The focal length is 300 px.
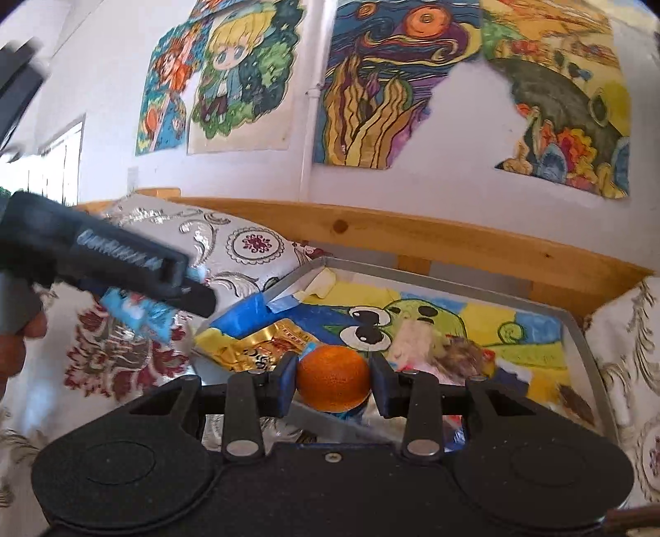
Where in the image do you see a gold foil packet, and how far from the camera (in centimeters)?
[255,343], 28.3 centimeters

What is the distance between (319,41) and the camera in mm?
429

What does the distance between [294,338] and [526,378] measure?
0.780 feet

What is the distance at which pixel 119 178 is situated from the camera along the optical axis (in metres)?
0.73

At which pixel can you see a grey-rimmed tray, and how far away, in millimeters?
[577,330], 274 millimeters

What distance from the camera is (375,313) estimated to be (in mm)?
369

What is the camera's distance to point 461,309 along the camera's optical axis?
36.6cm

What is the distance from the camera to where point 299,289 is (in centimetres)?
39.2

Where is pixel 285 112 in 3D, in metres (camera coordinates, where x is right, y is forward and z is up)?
(-0.086, 0.488, 0.307)

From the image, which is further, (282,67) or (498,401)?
(282,67)

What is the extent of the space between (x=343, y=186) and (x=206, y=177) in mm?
308

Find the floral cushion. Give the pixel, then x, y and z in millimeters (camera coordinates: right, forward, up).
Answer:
[124, 355], at (-206, 248, -70)

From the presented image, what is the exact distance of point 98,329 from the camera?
0.820ft

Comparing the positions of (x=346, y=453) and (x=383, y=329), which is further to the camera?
(x=383, y=329)

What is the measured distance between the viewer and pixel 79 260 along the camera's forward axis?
0.264 feet

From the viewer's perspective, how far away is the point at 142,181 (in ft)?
2.23

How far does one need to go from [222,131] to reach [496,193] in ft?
1.71

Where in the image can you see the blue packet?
(135, 313)

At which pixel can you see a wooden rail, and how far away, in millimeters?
[413,231], 396 millimeters

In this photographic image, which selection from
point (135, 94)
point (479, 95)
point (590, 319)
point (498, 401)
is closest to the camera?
point (498, 401)

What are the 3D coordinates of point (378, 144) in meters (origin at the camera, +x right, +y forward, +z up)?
(0.070, 0.448, 0.221)

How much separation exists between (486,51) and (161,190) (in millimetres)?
658
